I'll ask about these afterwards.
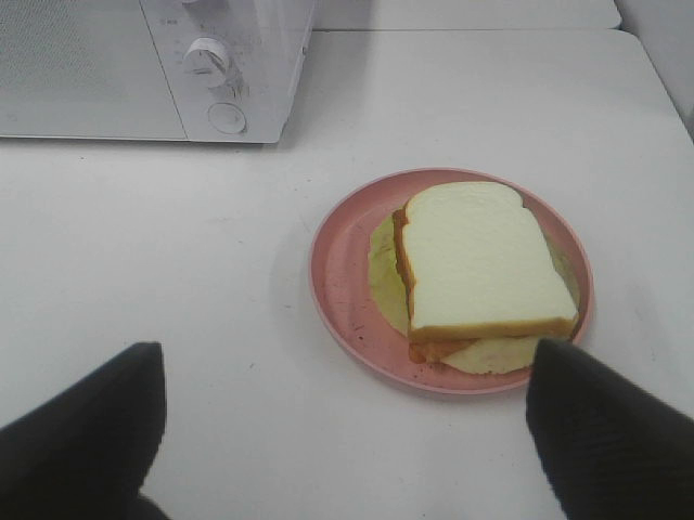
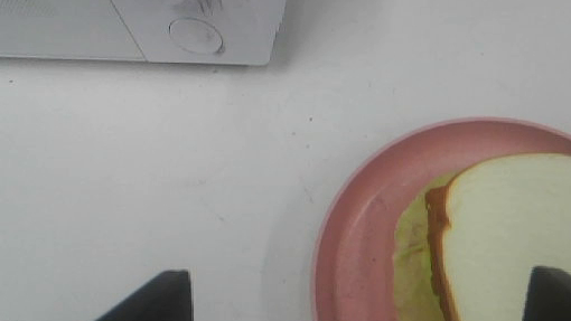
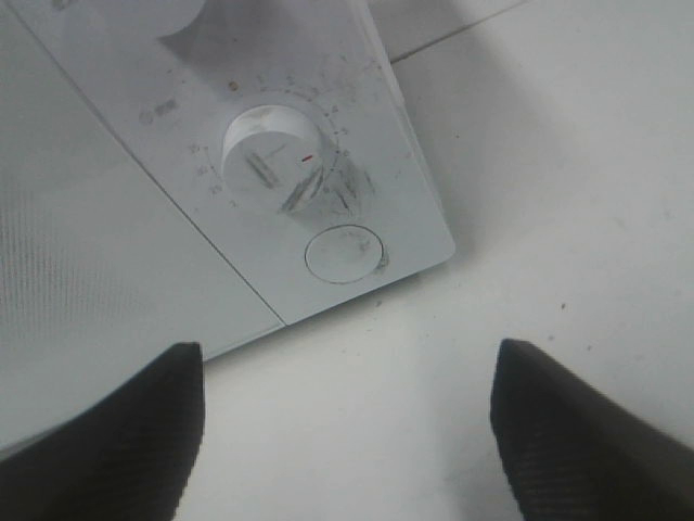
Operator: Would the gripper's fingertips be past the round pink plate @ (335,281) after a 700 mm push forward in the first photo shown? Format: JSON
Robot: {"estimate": true}
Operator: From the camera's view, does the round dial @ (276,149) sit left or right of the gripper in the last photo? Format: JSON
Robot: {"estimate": "left"}
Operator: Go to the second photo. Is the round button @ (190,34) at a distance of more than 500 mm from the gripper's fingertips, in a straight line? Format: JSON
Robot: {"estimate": false}
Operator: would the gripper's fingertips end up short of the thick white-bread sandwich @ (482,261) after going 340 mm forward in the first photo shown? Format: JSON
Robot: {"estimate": false}
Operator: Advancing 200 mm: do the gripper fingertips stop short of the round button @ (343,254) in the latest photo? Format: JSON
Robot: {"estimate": false}
